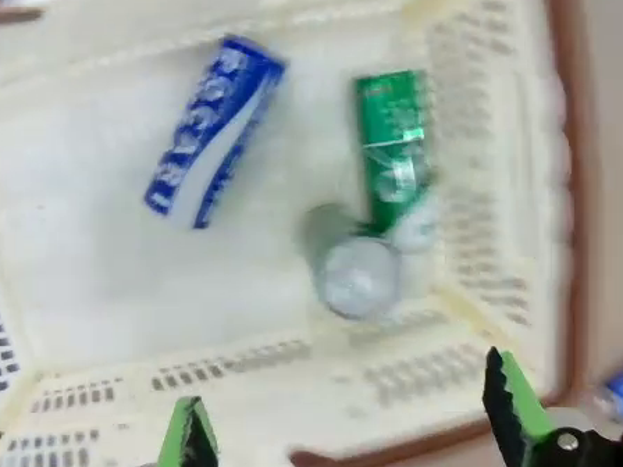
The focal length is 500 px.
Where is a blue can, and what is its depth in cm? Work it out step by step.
Location: (213, 132)
Edge pixels: (170, 219), (258, 47)
Span in the image = sqrt((258 - 170)**2 + (219 - 47)**2) = 193 px
Physical span ~ 13.0 cm
Distance = focal length * physical span / span in the image = 500 * 13.0 / 193 = 33.7 cm
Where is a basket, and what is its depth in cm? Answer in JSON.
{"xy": [494, 82], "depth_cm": 25.3}
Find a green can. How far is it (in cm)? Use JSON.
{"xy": [387, 139], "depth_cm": 34.1}
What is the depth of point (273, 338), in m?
0.408
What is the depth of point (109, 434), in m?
0.292
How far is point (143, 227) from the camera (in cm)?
37.9
